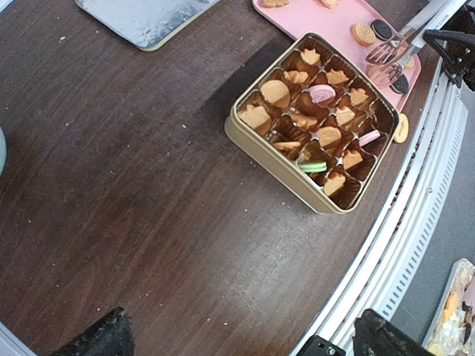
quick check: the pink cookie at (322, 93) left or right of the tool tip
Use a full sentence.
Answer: With respect to the fingers, the pink cookie at (322, 93) is located on the right.
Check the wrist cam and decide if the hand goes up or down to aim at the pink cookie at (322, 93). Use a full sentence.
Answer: The gripper, to aim squarely at the pink cookie at (322, 93), must move in the image up.
